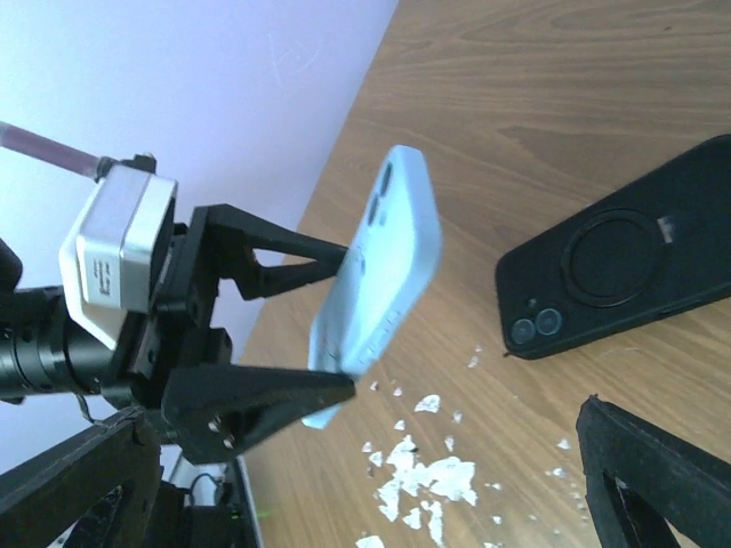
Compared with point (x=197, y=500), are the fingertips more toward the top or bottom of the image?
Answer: top
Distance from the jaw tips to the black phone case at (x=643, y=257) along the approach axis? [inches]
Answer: 5.3
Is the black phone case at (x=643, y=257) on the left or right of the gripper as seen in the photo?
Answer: right
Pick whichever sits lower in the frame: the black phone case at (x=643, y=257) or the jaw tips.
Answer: the jaw tips
